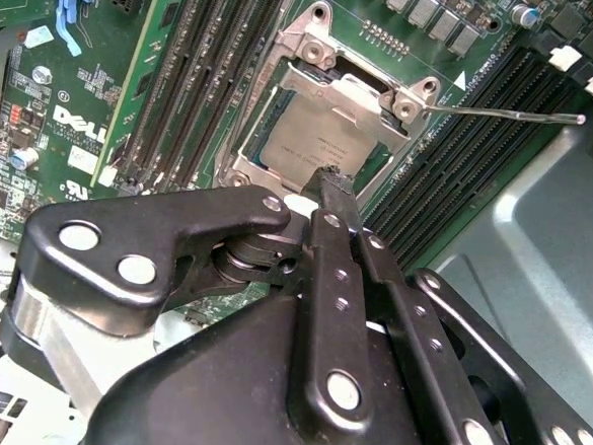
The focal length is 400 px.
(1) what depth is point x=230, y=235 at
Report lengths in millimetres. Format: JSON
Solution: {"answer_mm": 105}
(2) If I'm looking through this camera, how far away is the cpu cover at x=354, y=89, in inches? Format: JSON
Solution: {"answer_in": 6.1}
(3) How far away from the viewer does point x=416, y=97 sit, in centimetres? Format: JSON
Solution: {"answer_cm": 16.9}
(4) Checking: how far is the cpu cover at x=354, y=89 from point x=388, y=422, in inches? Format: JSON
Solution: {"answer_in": 4.8}
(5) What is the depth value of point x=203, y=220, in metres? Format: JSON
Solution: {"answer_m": 0.090}
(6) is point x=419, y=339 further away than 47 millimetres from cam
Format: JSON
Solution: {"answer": true}
